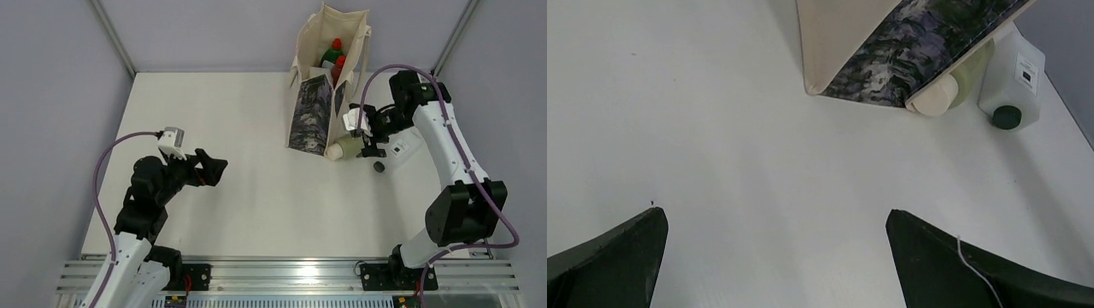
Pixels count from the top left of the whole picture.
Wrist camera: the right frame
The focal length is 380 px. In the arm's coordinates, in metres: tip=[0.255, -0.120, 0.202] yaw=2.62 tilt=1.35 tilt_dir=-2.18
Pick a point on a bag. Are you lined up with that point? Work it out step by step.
Bag: at (881, 23)
Spot straight below the gripper: (693, 292)
Offset right in the image ≈ 0.122 m
Offset up in the image ≈ 0.228 m
Image right, in the arm's axes = (cos(yaw), sin(yaw)) = (cos(2.62), sin(2.62)) = (-0.867, 0.498)
Image up, in the arm's axes = (-sin(yaw), cos(yaw)) = (-0.498, -0.867)
Move = offset right × image right + offset up × image up = 0.122 × (-0.867, 0.498) + 0.228 × (-0.498, -0.867) = (-0.219, -0.137) m
New position = tip + move = (0.255, -0.120) + (-0.219, -0.137) = (0.036, -0.257) m
Length of the move = √((-0.219)² + (-0.137)²) = 0.258 m
Lined up (within 0.02 m)? 0.258 ≥ 0.02, so no
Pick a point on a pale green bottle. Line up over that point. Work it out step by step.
Pale green bottle: at (955, 90)
Spot straight below the gripper: (693, 292)
Offset right in the image ≈ 0.280 m
Offset up in the image ≈ 0.250 m
Image right, in the arm's axes = (cos(yaw), sin(yaw)) = (cos(2.62), sin(2.62)) = (-0.867, 0.498)
Image up, in the arm's axes = (-sin(yaw), cos(yaw)) = (-0.498, -0.867)
Move = offset right × image right + offset up × image up = 0.280 × (-0.867, 0.498) + 0.250 × (-0.498, -0.867) = (-0.367, -0.077) m
New position = tip + move = (0.255, -0.120) + (-0.367, -0.077) = (-0.112, -0.197) m
Length of the move = √((-0.367)² + (-0.077)²) = 0.375 m
Lined up before moving (within 0.02 m)? 0.375 ≥ 0.02, so no
